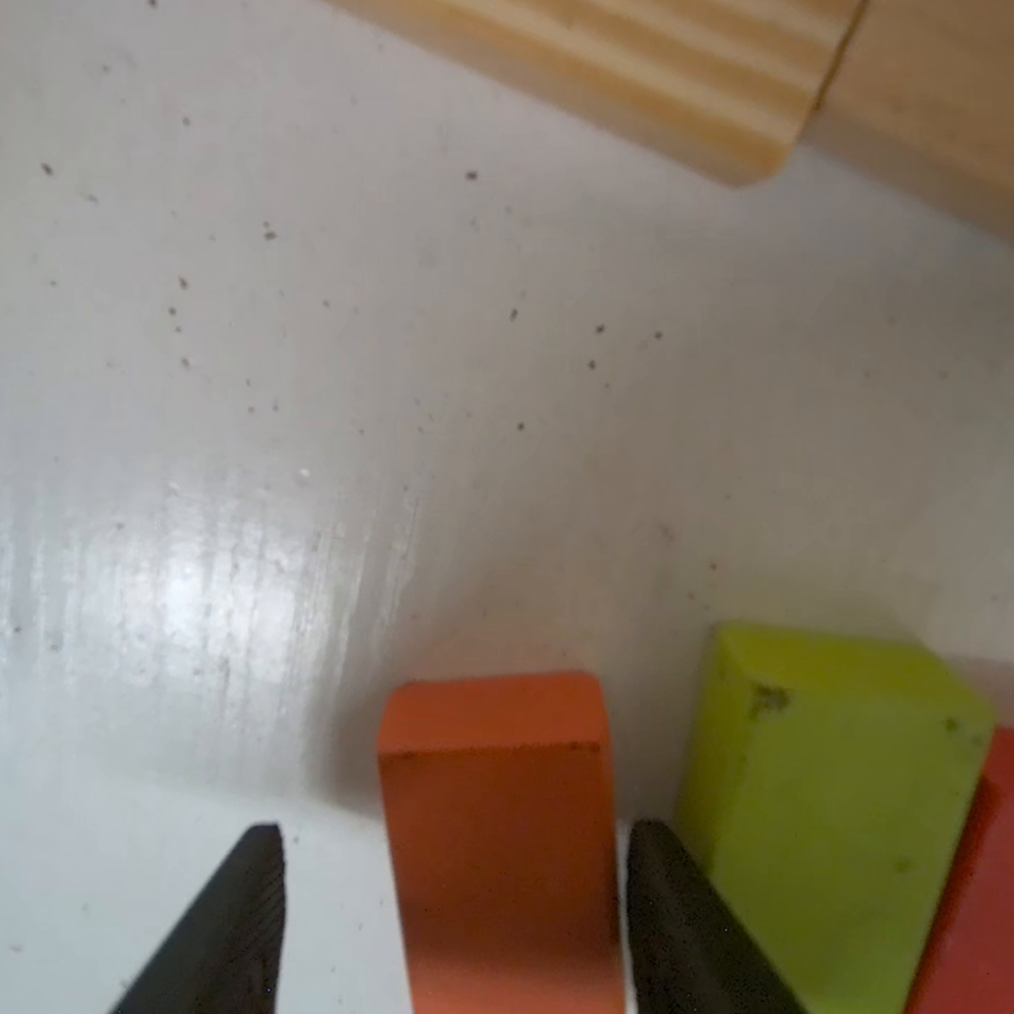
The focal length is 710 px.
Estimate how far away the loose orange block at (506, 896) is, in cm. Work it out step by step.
Physical size ≈ 2.7 cm
Opposite edges: (397, 902), (617, 891)
Size in pixels = √((617 - 397)² + (902 - 891)²) = 220 px
Depth = focal length × physical size / size in pixels = 710 × 2.7 / 220 = 8.7 cm
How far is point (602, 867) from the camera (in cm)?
8.5
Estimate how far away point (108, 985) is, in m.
0.12
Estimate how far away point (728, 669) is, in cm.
9.4
